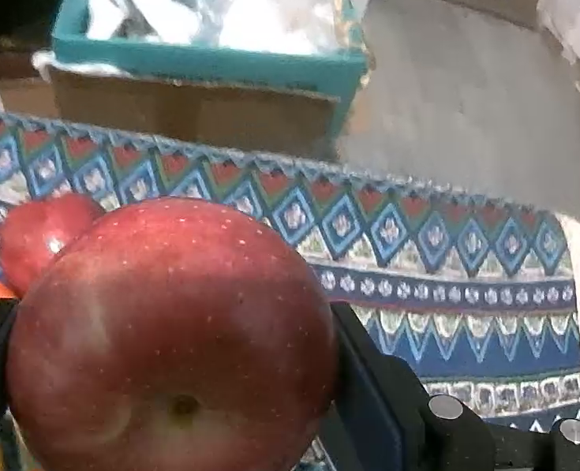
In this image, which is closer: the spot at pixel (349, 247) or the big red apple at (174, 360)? The big red apple at (174, 360)
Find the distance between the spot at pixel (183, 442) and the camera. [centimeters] 8.0 cm
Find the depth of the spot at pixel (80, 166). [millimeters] 318 mm
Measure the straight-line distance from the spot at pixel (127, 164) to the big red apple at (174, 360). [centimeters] 27.6 cm
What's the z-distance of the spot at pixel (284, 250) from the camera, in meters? 0.094 m
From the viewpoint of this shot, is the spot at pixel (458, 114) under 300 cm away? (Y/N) Y
